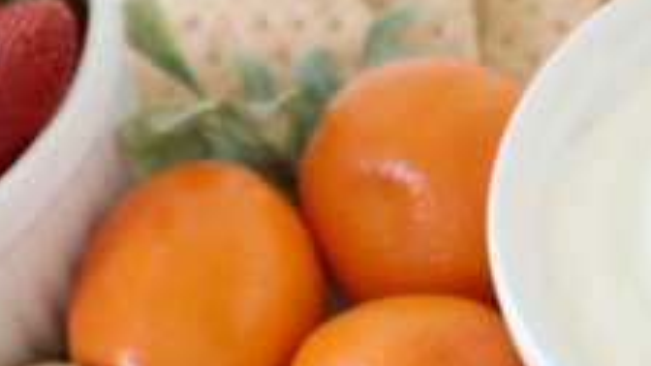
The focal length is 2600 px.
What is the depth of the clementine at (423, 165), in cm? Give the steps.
Endpoints: (409, 57), (409, 294)
True size ≈ 5.6 cm
Size in pixels = 294 − 57 = 237 px
Distance = focal length × true size ÷ size in pixels = 2600 × 5.6 ÷ 237 = 61.4 cm
